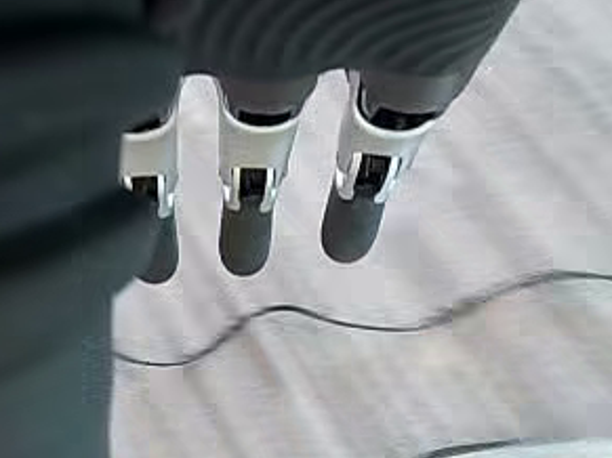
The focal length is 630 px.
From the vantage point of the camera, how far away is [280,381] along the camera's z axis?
599mm

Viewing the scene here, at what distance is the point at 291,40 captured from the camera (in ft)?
0.294

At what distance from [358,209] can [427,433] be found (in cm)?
43.3

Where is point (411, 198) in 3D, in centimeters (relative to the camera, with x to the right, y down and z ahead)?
(9.4, -2.5, 62.6)

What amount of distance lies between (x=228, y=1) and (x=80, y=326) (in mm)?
43

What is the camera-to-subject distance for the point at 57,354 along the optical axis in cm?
6.0

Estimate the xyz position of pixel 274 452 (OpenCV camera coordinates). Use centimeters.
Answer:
(-2.8, 21.0, 57.8)

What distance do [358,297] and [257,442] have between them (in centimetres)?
16.7

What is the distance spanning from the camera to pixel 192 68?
3.50 inches

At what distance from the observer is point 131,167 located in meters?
0.138

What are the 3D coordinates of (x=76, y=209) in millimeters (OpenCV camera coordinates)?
(-22, -2, 61)

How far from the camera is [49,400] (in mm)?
60

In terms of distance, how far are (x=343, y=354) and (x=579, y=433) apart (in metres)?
0.196

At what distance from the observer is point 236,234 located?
0.181 m

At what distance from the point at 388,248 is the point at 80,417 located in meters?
0.561

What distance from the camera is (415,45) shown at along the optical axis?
100mm

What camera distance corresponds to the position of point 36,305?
5.7 cm
